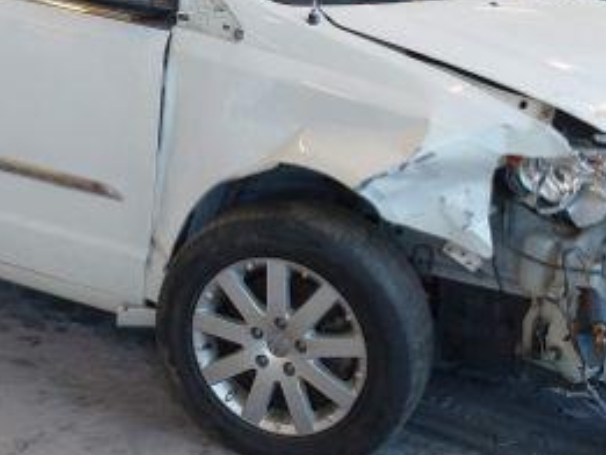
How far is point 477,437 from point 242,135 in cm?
113

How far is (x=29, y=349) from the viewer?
12.1 feet

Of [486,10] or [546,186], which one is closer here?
[546,186]

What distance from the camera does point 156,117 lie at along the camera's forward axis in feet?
9.96

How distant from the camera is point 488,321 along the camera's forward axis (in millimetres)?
2902

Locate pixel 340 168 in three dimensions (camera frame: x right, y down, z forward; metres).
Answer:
(0.09, -0.14, 2.74)

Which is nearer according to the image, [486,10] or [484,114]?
[484,114]

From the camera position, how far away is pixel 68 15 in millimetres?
3134

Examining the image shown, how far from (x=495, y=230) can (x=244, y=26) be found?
82cm

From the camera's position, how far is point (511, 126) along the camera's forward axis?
2.64 meters

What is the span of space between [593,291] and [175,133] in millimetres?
1151

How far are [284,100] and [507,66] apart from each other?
1.83 feet

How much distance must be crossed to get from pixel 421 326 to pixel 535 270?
12.1 inches

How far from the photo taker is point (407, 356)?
2790 millimetres

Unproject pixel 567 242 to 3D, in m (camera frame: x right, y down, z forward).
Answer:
(0.63, 0.03, 2.74)

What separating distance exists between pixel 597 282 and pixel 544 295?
131mm

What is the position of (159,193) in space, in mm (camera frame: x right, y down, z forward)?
(-398, -93, 3088)

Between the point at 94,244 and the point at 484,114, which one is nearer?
the point at 484,114

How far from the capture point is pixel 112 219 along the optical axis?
318 centimetres

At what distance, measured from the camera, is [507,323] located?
288 cm

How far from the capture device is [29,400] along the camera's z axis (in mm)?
3363
